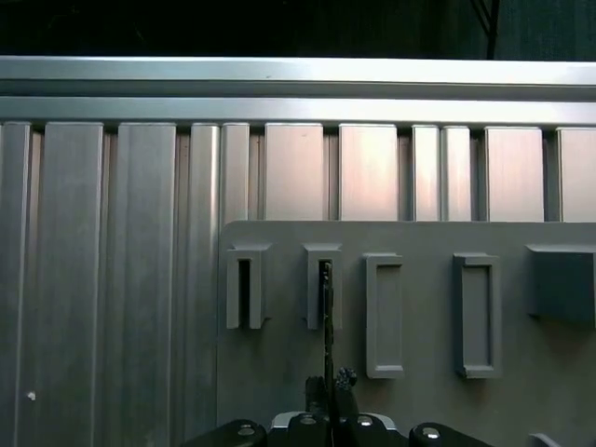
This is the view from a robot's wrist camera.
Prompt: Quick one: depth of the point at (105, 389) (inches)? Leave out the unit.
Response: 7.5

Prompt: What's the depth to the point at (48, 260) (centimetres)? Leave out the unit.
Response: 19.2

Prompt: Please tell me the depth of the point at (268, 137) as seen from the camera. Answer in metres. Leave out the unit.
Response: 0.196

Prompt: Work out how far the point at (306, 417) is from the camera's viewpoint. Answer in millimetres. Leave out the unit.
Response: 114

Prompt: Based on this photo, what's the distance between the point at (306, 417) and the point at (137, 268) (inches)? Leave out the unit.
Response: 4.8

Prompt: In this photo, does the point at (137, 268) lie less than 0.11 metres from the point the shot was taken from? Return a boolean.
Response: False

